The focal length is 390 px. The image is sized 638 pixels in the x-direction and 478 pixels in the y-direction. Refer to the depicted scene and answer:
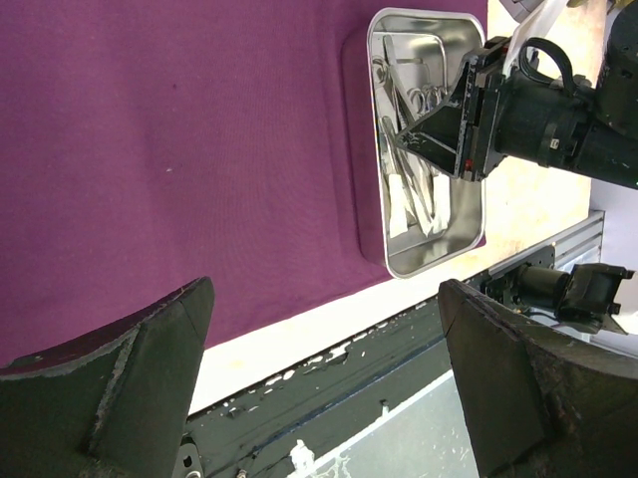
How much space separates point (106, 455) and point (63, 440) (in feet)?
0.052

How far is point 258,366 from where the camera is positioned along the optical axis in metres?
0.354

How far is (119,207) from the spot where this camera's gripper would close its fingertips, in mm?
186

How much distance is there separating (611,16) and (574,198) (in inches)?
11.99

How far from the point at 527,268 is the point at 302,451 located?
1.375 feet

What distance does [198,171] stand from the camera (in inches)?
11.45

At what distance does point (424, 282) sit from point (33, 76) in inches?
16.17

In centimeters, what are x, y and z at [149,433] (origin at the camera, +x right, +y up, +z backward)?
(-4.4, -4.9, -9.7)

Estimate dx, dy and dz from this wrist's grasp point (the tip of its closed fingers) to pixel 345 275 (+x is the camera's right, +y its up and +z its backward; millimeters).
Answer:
(20, -17, -243)

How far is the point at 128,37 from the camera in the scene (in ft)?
0.818

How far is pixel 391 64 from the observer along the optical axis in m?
0.379

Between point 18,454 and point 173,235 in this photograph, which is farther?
point 173,235

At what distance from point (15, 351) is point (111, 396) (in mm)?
225

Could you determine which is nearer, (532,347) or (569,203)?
(532,347)

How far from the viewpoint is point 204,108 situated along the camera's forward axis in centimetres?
28.5

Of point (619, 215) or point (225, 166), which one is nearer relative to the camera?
point (225, 166)

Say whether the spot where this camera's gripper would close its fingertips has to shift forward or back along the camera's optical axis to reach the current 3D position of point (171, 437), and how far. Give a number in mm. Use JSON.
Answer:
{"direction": "back", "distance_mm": 39}

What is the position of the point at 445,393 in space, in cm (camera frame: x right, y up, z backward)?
(16.6, -21.2, -53.3)

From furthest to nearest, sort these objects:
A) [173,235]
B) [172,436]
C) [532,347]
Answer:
[173,235] > [172,436] > [532,347]

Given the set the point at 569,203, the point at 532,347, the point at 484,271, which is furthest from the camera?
the point at 569,203

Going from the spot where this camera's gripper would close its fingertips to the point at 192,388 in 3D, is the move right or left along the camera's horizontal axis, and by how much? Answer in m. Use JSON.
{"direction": "left", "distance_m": 0.045}

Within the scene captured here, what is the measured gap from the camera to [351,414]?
43.1 centimetres

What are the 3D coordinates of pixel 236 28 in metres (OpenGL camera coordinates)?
(-0.065, 0.158, -0.289)

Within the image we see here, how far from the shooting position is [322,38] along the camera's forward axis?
332 millimetres

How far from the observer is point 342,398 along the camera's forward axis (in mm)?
422

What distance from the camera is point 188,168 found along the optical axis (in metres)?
0.287

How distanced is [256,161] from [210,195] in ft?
0.154
